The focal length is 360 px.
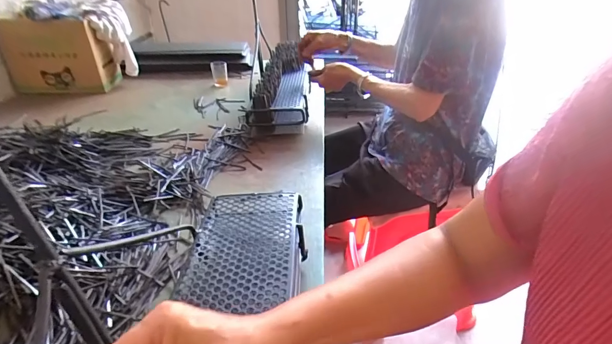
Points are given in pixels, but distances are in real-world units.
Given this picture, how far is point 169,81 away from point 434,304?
4.385ft

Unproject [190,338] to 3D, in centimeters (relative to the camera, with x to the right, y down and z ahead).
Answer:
(-7.5, 10.9, 24.2)

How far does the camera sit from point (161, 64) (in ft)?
4.71

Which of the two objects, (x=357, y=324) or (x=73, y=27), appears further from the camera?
(x=73, y=27)

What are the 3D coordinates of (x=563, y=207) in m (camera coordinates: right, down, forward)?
(0.168, 0.023, 0.232)

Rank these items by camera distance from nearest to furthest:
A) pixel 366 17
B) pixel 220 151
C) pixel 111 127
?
pixel 220 151
pixel 111 127
pixel 366 17

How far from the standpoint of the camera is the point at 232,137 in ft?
3.14

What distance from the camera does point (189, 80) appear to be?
140.2 centimetres

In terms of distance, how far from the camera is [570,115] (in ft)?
0.74

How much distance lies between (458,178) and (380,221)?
22.4cm

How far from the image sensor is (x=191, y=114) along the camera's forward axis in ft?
3.87

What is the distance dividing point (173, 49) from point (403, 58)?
100.0 cm

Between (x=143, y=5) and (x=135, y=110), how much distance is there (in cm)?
144.7

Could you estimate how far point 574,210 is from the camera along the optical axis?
8.90 inches

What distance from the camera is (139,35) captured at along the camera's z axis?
2.34 m

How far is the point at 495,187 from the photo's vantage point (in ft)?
0.97

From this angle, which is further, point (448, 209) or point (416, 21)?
point (448, 209)

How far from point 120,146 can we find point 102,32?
60.4cm

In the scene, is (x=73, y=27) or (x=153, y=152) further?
(x=73, y=27)

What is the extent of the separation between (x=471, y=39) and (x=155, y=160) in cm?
73.1

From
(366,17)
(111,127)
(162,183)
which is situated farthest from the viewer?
(366,17)

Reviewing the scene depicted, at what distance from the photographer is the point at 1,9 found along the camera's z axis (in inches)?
50.93

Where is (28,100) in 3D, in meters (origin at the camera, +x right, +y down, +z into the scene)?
(-1.002, -0.258, 1.341)
